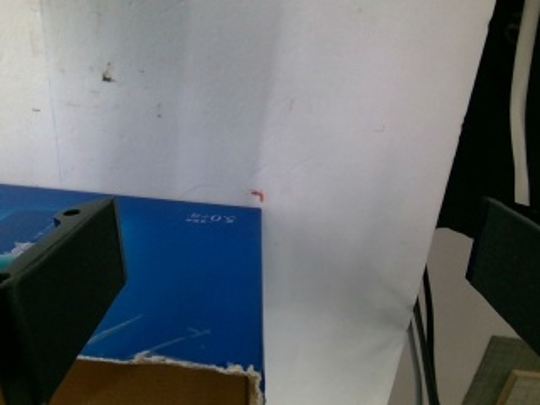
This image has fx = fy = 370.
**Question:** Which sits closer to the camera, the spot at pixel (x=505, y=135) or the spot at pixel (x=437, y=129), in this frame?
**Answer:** The nearer one is the spot at pixel (x=437, y=129).

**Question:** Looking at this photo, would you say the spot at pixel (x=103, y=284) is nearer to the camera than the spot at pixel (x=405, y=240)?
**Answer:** Yes.

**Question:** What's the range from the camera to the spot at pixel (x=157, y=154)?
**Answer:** About 27.0 centimeters from the camera.

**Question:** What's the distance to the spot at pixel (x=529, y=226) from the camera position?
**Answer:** Around 8.0 centimeters.

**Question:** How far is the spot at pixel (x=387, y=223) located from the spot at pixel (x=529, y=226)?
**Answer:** It comes to 21.9 centimeters.

